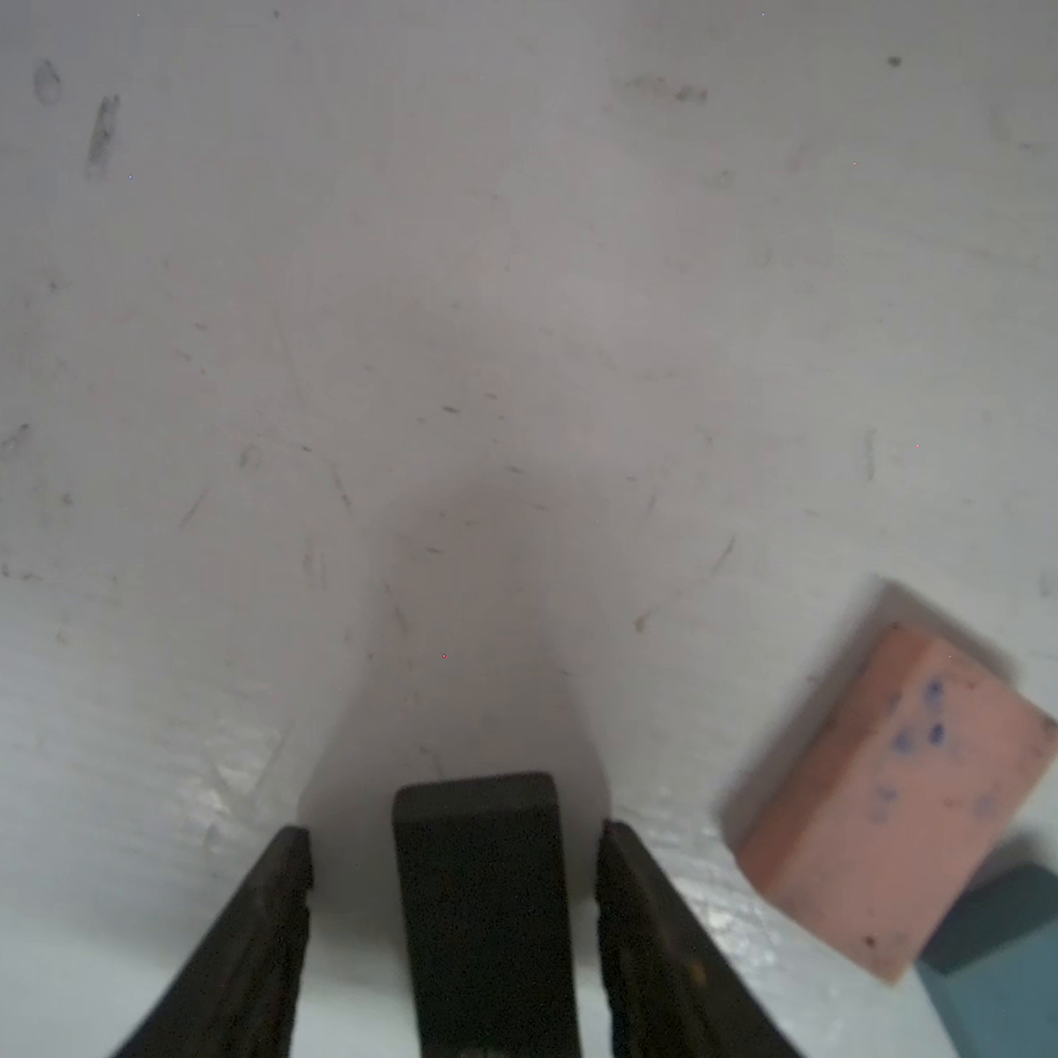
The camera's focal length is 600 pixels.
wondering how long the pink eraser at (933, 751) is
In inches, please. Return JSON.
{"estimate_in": 1.7}
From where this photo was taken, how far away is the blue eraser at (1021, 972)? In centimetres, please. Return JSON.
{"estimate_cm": 8.6}
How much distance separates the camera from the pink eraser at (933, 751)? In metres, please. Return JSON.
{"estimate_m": 0.083}
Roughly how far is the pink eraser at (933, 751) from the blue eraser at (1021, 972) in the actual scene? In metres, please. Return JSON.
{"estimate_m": 0.035}
